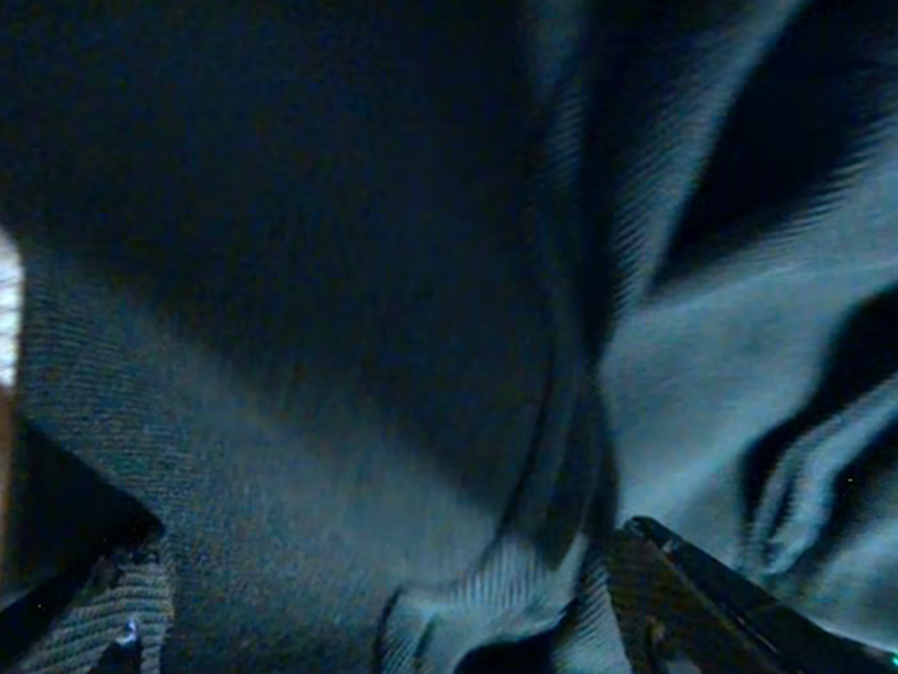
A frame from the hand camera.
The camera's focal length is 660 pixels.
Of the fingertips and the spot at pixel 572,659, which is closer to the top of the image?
The fingertips.

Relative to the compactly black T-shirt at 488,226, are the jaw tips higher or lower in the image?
Lower.

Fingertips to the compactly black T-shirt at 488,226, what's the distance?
2.0 in.

